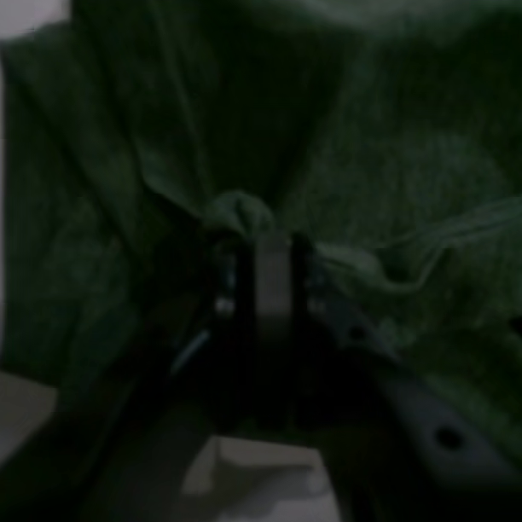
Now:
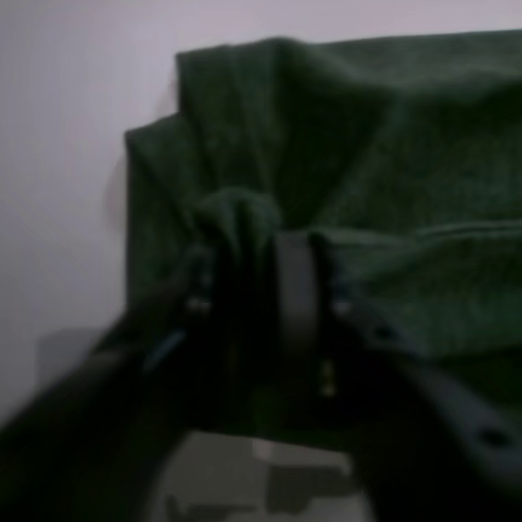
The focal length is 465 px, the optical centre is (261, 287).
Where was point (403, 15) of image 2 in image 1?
out of view
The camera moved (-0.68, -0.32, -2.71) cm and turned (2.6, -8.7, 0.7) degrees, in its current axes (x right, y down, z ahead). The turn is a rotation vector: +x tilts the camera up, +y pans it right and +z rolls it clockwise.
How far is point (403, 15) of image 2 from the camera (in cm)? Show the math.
Match in image 1: out of view, so can't triangulate
Estimated depth ≈ 17.0 cm
